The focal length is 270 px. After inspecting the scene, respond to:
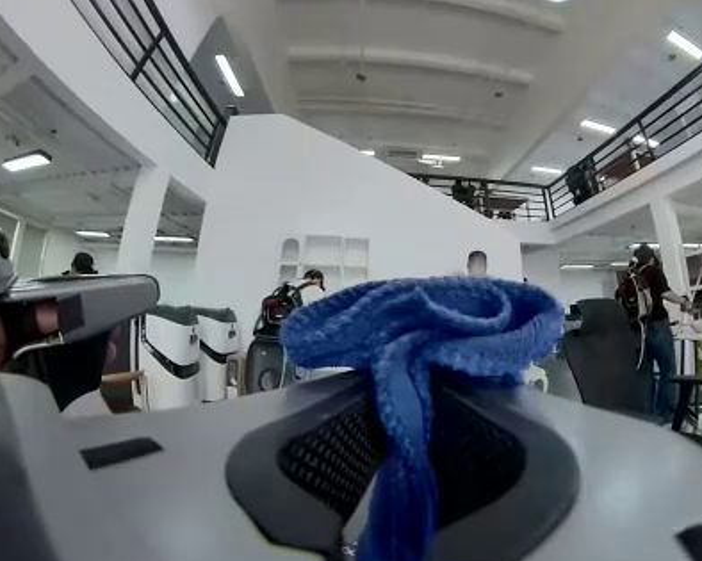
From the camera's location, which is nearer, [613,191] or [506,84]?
[613,191]

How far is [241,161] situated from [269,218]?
935 mm

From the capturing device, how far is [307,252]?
9.221 ft

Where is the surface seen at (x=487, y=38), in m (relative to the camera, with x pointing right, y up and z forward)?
(2.163, 4.197, 3.107)

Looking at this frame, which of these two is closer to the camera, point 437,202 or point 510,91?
point 437,202

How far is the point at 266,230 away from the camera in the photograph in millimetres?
2912

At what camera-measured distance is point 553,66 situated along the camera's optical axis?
10.016ft

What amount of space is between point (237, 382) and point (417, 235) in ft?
7.212

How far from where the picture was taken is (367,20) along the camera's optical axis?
3331 mm

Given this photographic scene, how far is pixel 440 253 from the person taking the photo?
2.783 m

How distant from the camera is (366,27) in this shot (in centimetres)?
347.7

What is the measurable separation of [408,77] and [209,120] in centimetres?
375.7

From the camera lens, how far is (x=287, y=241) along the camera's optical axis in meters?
2.840

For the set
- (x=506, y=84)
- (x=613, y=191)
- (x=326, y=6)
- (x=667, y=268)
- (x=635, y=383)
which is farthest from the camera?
(x=506, y=84)

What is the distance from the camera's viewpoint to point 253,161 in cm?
311.3

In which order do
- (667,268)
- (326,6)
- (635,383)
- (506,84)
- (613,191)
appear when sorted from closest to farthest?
(635,383) → (667,268) → (613,191) → (326,6) → (506,84)

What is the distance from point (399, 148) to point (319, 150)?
4.328 metres

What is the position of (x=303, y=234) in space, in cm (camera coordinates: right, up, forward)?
(-50.5, 47.8, 285.4)

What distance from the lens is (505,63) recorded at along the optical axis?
11.477 feet

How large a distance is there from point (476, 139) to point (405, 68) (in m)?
2.790

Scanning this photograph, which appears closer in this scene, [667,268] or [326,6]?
[667,268]

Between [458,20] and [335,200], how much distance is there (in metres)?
3.817

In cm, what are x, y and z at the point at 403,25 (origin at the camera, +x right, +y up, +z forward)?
(66.0, 428.4, 330.1)
